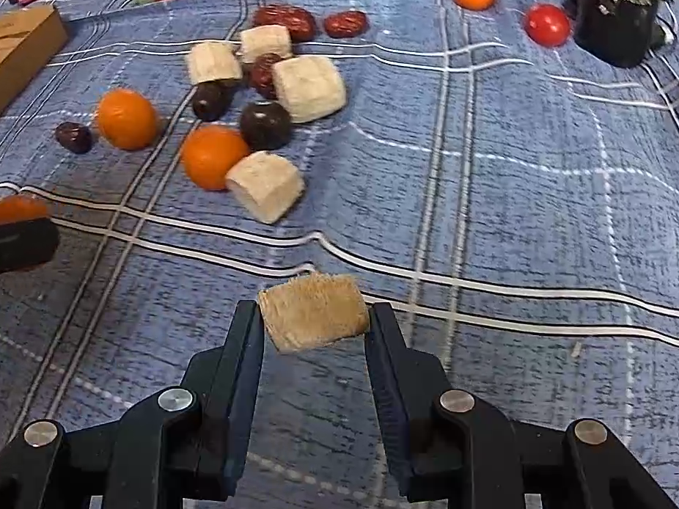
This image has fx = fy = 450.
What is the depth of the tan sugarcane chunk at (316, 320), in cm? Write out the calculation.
True span ~ 1.9 cm
Edge pixels: (303, 275), (324, 345)
Apparent span = sqrt((324 - 303)**2 + (345 - 275)**2) = 73 px
Distance from the camera = focal length * true span / apparent span = 450 * 1.9 / 73 = 11.7 cm
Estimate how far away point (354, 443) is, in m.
0.135
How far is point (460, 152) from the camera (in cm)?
21.2
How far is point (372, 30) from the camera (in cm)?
29.6
